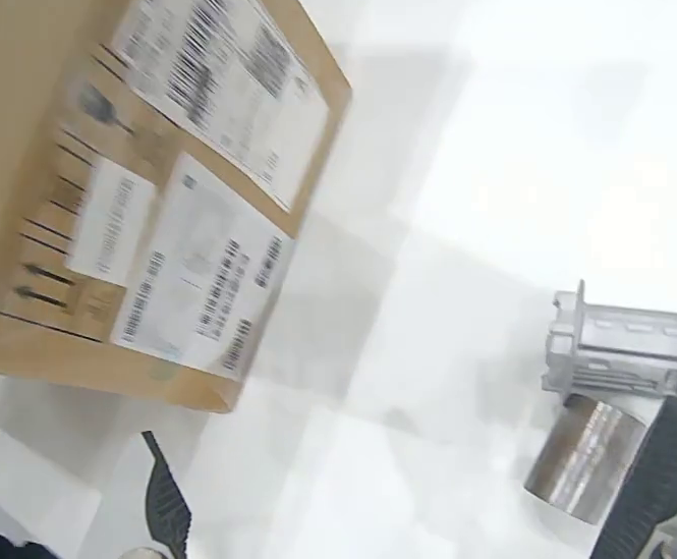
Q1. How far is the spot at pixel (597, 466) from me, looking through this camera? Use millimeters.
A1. 192 millimeters

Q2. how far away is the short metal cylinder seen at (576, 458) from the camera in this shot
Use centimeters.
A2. 19.6 centimeters

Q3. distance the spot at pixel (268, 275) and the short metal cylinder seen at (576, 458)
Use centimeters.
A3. 21.5 centimeters

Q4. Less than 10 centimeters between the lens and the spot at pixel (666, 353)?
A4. No

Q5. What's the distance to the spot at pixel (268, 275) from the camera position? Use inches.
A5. 13.0 inches

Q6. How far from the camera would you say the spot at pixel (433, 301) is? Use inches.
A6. 11.3 inches

